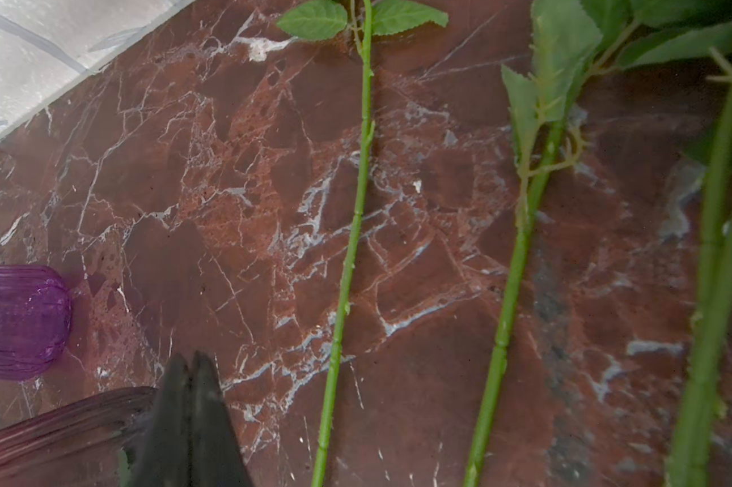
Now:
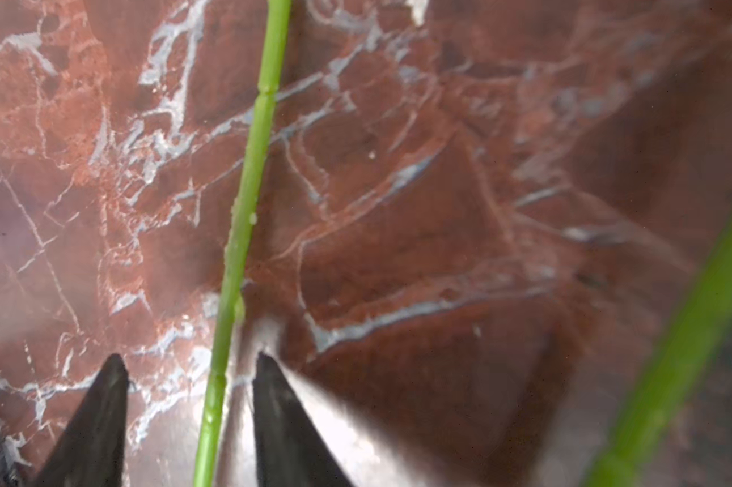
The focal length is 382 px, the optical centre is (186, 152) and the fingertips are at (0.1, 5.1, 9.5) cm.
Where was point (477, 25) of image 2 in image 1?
[439, 193]
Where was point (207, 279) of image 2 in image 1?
[330, 304]
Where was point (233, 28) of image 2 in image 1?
[343, 190]
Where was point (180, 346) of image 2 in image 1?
[314, 343]
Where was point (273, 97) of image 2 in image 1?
[361, 217]
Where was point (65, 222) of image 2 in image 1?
[250, 280]
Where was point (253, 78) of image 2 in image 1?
[352, 209]
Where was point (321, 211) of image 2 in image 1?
[385, 267]
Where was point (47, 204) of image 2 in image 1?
[240, 271]
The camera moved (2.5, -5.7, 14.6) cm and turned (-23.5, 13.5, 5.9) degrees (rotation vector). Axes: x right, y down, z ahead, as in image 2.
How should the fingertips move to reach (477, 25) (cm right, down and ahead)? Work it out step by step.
In image 1: (439, 193)
Lens distortion: small
Corrected for the turn = (439, 193) rotated by (23.5, -13.5, -5.9) degrees = (328, 16)
Parallax in x = 328 - 477 = -149 px
Pixels from centre = 328 - 186 = 142 px
Depth = (focal length * move right - pixels from centre * move ahead) / parallax = (382 * 2.5 - 142 * 14.6) / (-149) = (955 - 2073.2) / (-149) = -1118.2 / (-149) = 7.5 cm
Right of the camera = (x - centre x) * depth / focal length = (477 - 186) * 7.5 / 382 = 5.7 cm
Down from the camera = (y - centre y) * depth / focal length = (25 - 152) * 7.5 / 382 = -2.5 cm
From the fingertips = (right, down, depth) - fingertips = (5.7, -2.5, 7.5) - (0.1, 5.1, 9.5) = (5.6, -7.6, -2.0) cm
Would the fingertips close on that exact spot? no
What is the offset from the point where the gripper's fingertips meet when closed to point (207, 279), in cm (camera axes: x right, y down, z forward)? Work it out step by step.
In image 1: (330, 304)
Lens distortion: small, but non-square pixels can throw off triangulation
Depth ~ 11.1 cm
Right of the camera ~ 0.6 cm
Down from the camera ~ 3.4 cm
From the fingertips = (right, down, depth) - fingertips = (0.6, 3.4, 11.1) - (0.1, 5.1, 9.5) = (0.5, -1.7, 1.6) cm
Would the fingertips close on that exact spot? no
